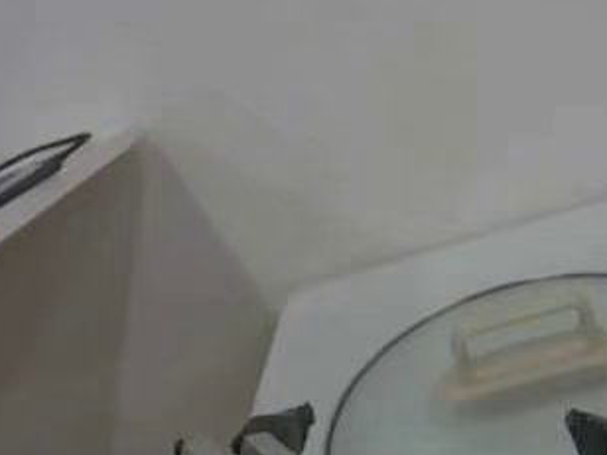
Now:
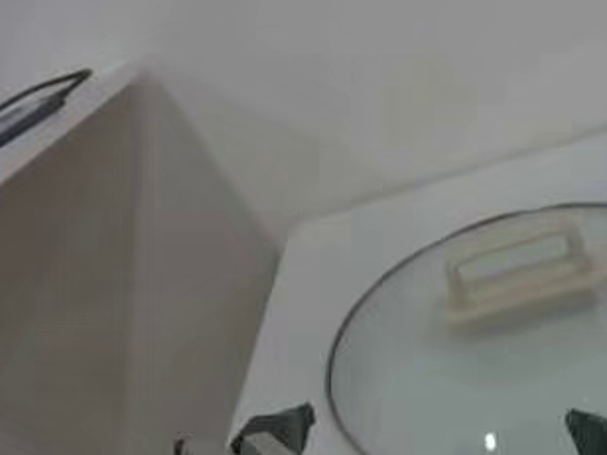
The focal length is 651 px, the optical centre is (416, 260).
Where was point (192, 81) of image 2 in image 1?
[192, 145]
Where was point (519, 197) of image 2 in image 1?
[524, 266]
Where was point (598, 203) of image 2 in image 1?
[606, 274]
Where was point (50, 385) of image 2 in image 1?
out of view
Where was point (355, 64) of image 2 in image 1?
[358, 129]
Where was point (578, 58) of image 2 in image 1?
[582, 126]
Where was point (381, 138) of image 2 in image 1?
[382, 204]
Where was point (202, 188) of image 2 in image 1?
[198, 252]
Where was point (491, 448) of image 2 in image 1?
out of view
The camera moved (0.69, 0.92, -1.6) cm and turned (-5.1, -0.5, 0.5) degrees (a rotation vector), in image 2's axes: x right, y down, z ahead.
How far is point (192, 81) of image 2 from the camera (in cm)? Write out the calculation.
Match in image 1: (192, 145)
Lens distortion: small
With the camera's turn undone = (192, 145) rotated by (5.1, 0.5, -0.5) degrees = (193, 87)
Shift in y = 87 − 81 = 6 px, too small to triangulate
Depth by eye ≈ 59.6 cm
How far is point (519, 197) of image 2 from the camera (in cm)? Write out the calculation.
Match in image 1: (524, 266)
Lens distortion: small
With the camera's turn undone = (524, 266) rotated by (5.1, 0.5, -0.5) degrees = (530, 207)
Shift in x = 530 − 519 = 11 px
Pixels from centre = 530 − 416 = 114 px
Depth = (focal length × move right − pixels from centre × move ahead) ÷ shift = (651 × 0.69 − 114 × (-1.6)) ÷ 11 = (449.19 − (-182.4)) ÷ 11 = 631.59 ÷ 11 = 57.4 cm
